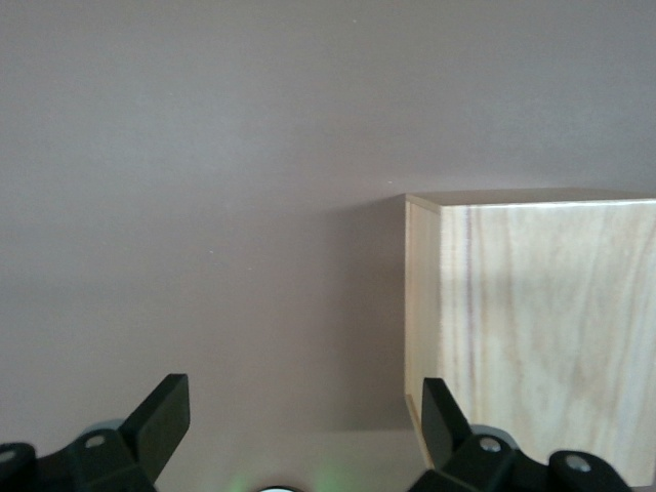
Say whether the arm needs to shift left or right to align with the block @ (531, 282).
right
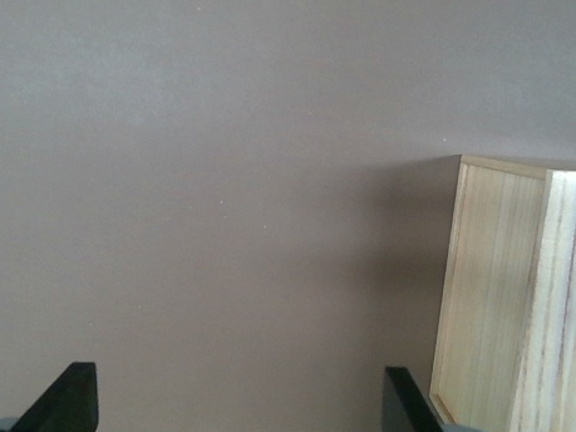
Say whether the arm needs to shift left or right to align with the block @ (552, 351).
right
